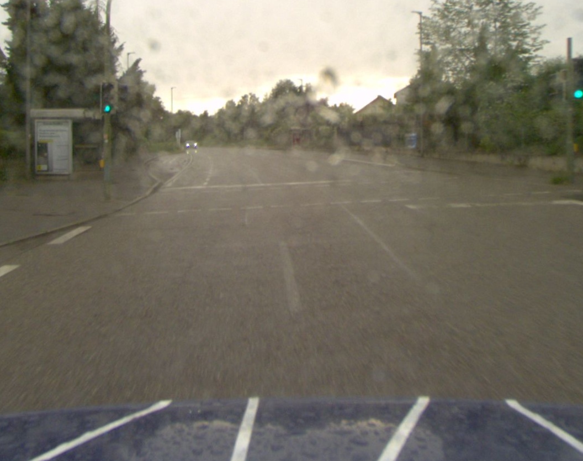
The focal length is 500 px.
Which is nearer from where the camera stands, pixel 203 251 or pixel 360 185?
pixel 203 251

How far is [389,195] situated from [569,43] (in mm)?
6357

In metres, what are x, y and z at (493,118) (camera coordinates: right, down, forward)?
(8.81, -5.03, 22.37)

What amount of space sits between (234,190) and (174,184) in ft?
13.5

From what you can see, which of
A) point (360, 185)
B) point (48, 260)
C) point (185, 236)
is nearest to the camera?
point (48, 260)

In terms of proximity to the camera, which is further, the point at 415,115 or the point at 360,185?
the point at 415,115

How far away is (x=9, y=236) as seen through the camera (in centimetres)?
892

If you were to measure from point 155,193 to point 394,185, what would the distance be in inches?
292

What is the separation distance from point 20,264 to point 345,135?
43236 mm

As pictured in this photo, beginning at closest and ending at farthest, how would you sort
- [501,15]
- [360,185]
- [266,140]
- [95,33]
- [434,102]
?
[360,185] → [95,33] → [501,15] → [434,102] → [266,140]

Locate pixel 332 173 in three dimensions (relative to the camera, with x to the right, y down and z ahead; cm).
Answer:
(157, -232, 2001)

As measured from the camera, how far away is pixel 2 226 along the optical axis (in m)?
9.84

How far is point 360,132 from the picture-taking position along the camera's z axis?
43.4m

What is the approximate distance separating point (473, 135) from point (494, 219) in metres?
16.6

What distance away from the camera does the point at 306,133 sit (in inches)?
2466

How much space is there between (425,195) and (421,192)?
692mm

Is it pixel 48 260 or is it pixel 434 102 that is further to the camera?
pixel 434 102

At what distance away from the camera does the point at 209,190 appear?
16.4 m

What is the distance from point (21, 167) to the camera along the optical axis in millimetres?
17590

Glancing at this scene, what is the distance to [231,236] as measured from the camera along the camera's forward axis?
883 centimetres

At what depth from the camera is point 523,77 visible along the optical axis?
22.2 m

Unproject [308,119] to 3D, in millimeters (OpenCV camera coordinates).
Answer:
(2017, -13998, 61702)

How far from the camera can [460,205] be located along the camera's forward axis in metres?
11.3
